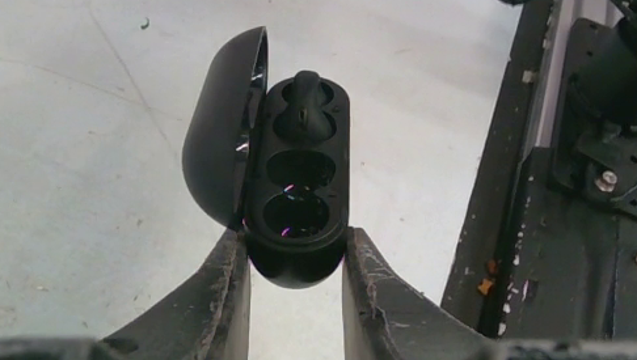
Estimate the distance from the camera to pixel (x=121, y=232). In mm, please.
I'd estimate 300 millimetres.
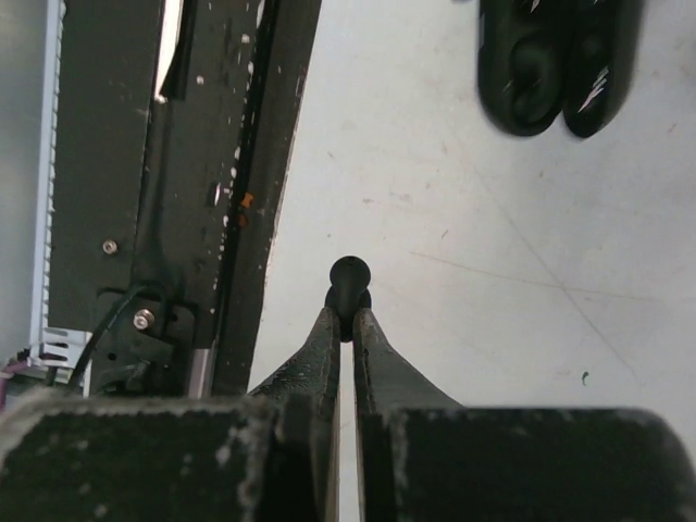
Estimate the distance from the camera to pixel (x=434, y=226). In mm, please.
I'd estimate 326 millimetres.
